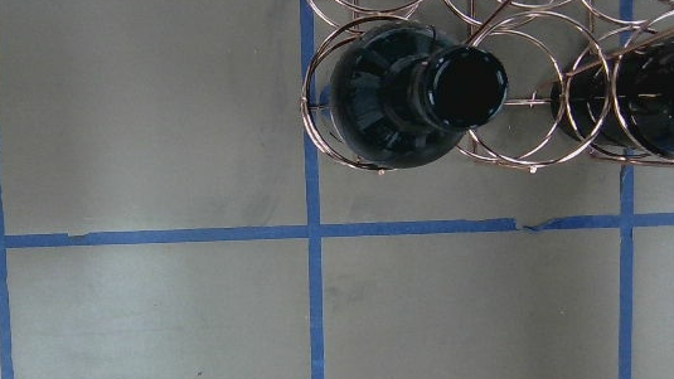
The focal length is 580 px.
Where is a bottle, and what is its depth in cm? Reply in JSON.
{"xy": [410, 88], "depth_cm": 20.4}
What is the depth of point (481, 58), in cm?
18.4
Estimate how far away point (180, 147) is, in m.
0.444
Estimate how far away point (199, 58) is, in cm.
43.8
